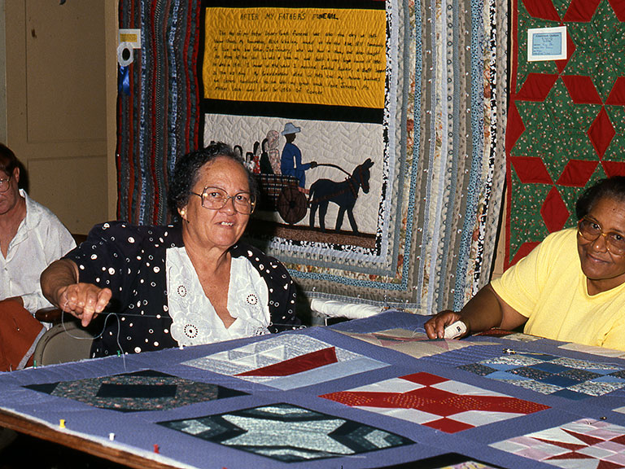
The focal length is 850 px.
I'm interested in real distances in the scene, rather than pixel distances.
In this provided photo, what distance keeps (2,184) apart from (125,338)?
1.60m

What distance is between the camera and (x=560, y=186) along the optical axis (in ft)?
11.1

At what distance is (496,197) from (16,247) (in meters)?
2.15

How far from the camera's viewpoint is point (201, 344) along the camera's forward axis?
2.36 metres

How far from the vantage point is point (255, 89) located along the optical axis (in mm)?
4272

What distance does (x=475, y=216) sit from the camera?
3608 mm

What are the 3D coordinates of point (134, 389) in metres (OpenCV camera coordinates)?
(-0.39, 0.34, 1.87)

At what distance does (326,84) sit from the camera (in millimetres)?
4034

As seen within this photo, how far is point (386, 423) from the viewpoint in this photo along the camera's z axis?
171cm

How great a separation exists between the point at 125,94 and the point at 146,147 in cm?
33

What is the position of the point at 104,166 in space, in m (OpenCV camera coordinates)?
(-1.30, -0.42, 5.26)

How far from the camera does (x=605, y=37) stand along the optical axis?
3219 millimetres

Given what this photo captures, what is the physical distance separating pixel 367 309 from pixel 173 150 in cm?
217

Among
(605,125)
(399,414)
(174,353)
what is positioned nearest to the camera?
(399,414)

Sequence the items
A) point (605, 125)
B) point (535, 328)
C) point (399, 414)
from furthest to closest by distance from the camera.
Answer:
point (605, 125)
point (535, 328)
point (399, 414)

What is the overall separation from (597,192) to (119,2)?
3131mm

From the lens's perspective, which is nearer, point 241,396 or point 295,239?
point 241,396

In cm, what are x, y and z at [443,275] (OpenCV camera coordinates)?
(58, 18, 372)

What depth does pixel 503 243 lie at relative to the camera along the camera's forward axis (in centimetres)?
362

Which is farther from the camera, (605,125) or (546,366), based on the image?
(605,125)

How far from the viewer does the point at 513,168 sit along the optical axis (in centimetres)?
349

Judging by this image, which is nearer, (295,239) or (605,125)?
(605,125)

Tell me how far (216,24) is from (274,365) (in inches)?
107
